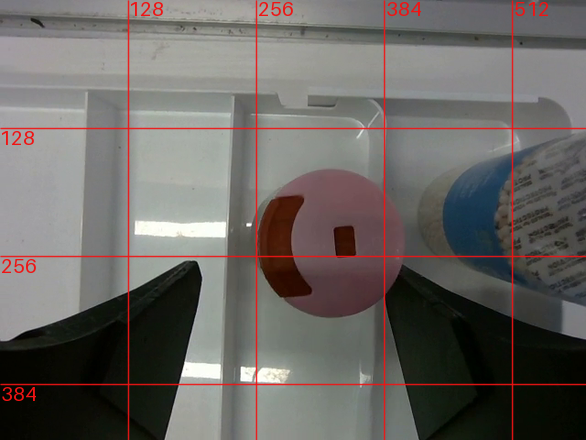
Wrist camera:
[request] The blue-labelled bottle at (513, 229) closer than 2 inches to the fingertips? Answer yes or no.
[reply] no
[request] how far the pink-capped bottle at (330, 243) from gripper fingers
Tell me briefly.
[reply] The fingertips are 1.6 inches from the pink-capped bottle at (330, 243).
